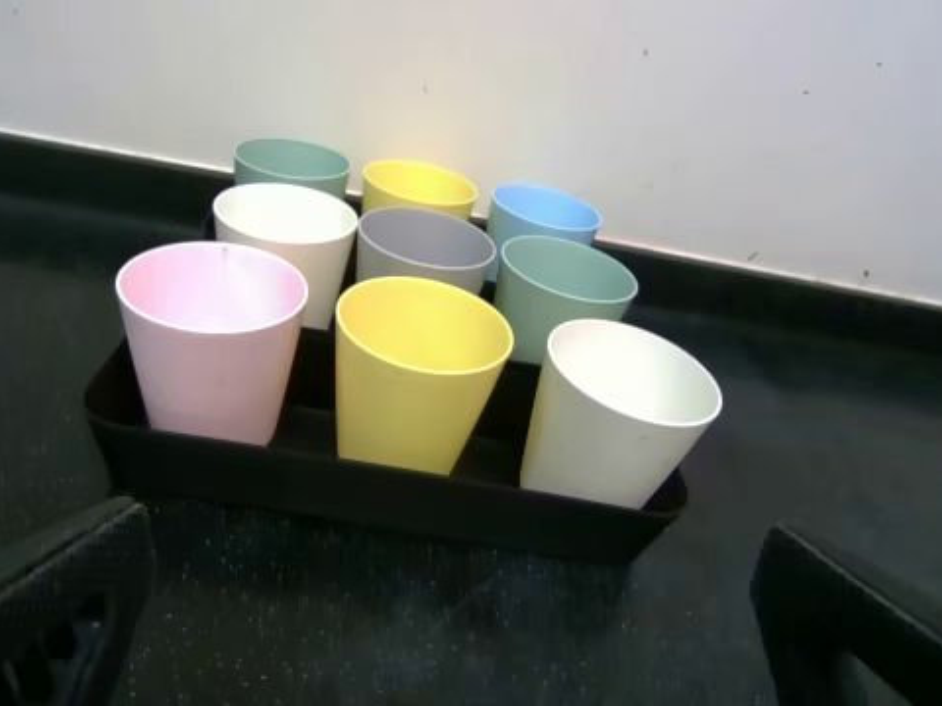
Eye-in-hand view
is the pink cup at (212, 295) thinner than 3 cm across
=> No.
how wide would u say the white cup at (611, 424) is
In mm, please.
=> 65 mm.
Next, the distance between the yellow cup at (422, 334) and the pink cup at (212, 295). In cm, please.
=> 10.1 cm.
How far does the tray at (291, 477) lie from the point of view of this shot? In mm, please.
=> 267 mm.
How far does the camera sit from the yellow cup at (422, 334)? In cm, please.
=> 31.2 cm.
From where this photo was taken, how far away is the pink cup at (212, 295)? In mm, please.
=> 298 mm.
